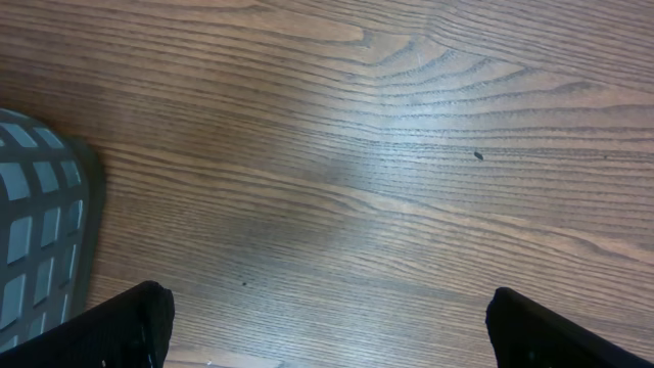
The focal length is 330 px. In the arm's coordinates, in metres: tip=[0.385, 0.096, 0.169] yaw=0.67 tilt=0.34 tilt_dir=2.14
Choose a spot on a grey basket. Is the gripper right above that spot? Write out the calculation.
Grey basket: pixel (48, 192)
Spot straight below the gripper: (319, 200)
Gap right in the image: about -0.152 m
Gap up in the image: about 0.017 m
Image right, in the arm's axes = (cos(yaw), sin(yaw)) = (cos(0.67), sin(0.67)) = (0.784, 0.621)
Image up, in the arm's axes = (-sin(yaw), cos(yaw)) = (-0.621, 0.784)
Move = gap right * image right + gap up * image up = -0.152 * (0.784, 0.621) + 0.017 * (-0.621, 0.784) = (-0.130, -0.081) m
Target = tip + move = (0.385, 0.096) + (-0.130, -0.081) = (0.255, 0.015) m
Length of the move = sqrt((-0.130)^2 + (-0.081)^2) = 0.153 m
Lined up (within 0.02 m)? 0.153 >= 0.02, so no
